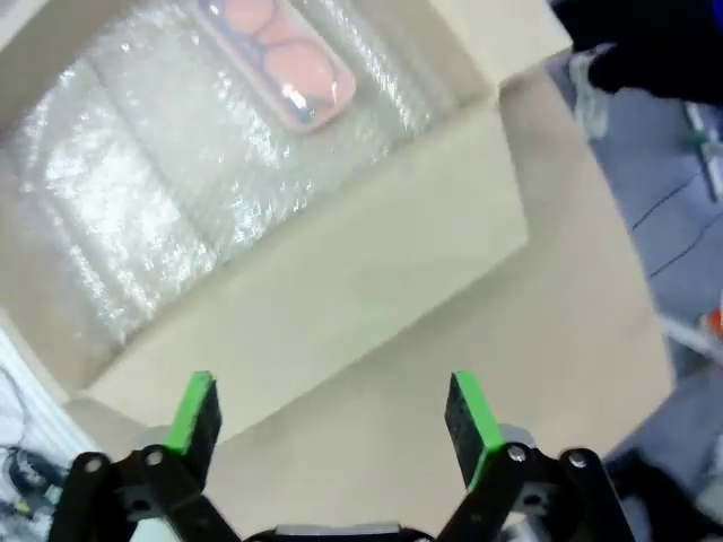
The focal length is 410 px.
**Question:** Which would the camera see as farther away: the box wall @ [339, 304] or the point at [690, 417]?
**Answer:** point at [690, 417]

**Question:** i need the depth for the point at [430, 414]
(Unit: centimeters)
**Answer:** 37.4

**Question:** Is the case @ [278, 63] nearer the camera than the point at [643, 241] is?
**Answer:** Yep

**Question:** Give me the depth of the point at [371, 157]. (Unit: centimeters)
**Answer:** 31.1

